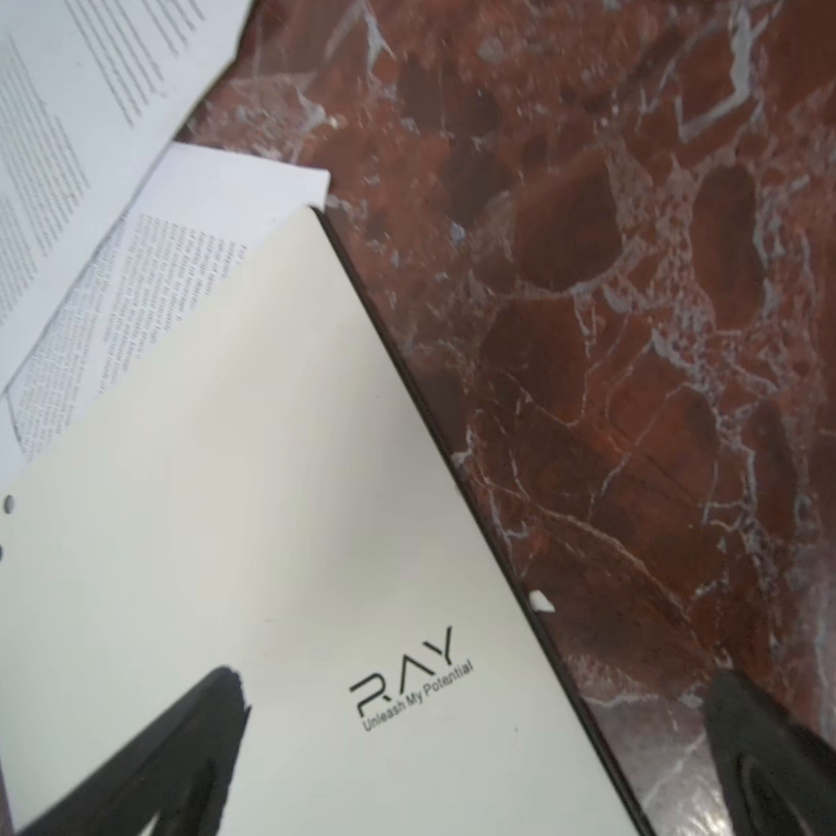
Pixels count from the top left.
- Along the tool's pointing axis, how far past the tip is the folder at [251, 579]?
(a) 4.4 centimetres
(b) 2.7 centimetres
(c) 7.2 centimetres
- (c) 7.2 centimetres
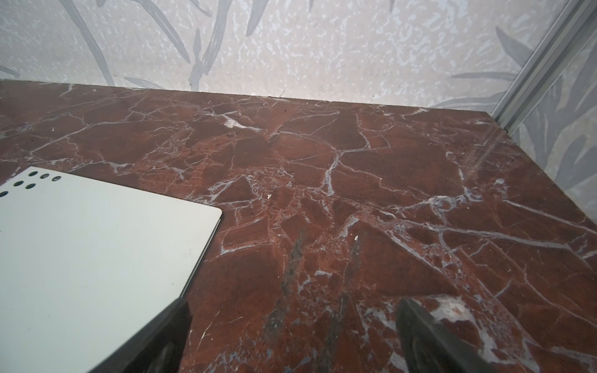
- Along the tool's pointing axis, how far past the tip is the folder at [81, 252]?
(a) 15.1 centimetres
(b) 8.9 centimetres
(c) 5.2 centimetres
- (b) 8.9 centimetres
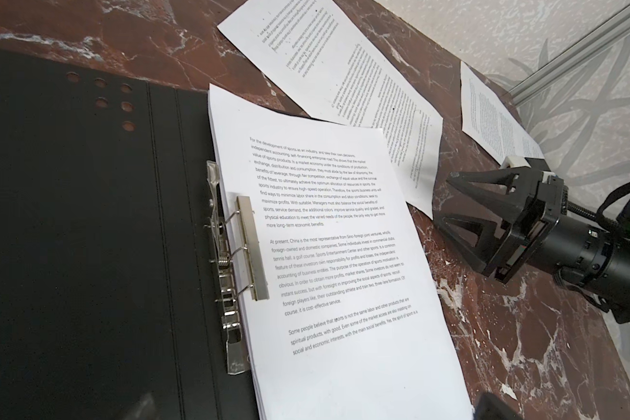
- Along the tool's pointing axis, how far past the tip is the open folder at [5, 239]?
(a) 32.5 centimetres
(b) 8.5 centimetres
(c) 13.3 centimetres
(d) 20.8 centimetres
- (b) 8.5 centimetres
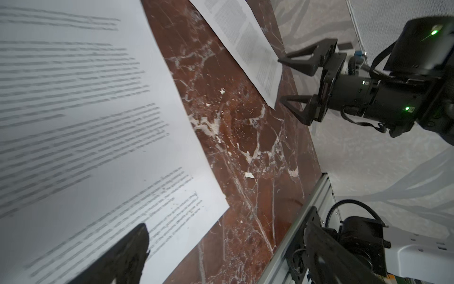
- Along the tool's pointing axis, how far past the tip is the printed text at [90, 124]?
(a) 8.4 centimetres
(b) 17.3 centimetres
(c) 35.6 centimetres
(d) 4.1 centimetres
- (a) 8.4 centimetres
